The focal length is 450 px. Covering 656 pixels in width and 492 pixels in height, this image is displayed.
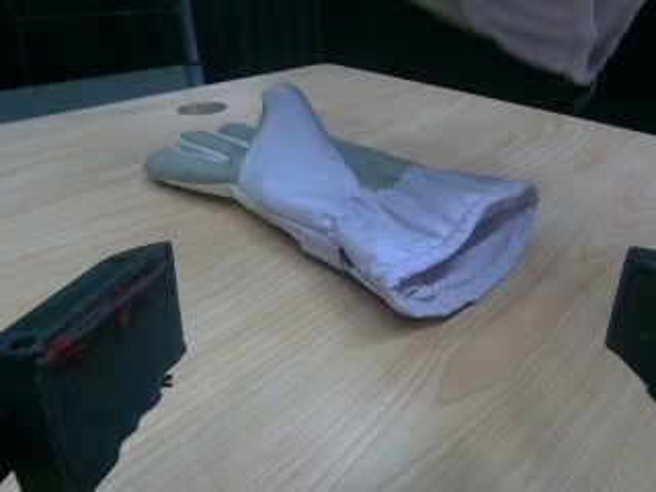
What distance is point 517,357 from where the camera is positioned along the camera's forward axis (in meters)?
0.17

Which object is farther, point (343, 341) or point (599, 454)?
point (343, 341)

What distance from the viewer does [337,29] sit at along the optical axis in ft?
4.12

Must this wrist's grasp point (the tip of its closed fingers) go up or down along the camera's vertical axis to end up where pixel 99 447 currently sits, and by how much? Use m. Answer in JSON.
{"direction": "down", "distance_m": 0.022}

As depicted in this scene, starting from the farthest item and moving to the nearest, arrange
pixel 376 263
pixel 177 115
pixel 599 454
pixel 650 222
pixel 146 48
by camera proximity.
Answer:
pixel 146 48, pixel 177 115, pixel 650 222, pixel 376 263, pixel 599 454

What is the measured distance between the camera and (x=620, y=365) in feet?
0.54

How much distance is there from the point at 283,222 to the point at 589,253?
0.16 m

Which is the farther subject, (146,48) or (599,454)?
(146,48)

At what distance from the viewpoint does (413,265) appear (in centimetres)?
17.2

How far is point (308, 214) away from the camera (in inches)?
8.46

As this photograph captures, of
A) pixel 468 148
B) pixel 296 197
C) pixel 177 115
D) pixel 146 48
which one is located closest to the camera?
pixel 296 197

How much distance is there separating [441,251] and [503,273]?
54mm

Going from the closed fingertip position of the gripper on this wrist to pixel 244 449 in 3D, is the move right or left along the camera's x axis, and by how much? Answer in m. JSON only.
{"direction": "left", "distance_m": 0.042}

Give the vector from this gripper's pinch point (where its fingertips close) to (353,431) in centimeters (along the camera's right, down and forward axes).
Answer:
(-0.7, 5.4, 3.5)

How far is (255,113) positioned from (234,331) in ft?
1.03

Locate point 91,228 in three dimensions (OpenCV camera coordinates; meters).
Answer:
(-0.137, -0.010, 0.265)

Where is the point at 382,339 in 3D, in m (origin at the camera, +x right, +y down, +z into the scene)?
(0.023, 0.038, 0.183)

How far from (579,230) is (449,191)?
10.1cm

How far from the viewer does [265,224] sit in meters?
0.27

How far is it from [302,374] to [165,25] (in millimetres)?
1522

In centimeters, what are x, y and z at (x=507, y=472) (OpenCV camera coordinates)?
(5.5, 7.0, 13.3)

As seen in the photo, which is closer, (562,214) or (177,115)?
(562,214)

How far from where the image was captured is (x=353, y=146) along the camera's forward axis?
290 mm

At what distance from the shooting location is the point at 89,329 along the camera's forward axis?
65 millimetres

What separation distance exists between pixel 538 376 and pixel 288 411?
3.69 inches

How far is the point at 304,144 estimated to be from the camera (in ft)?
0.82

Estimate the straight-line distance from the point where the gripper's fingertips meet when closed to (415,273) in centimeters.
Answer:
6.1
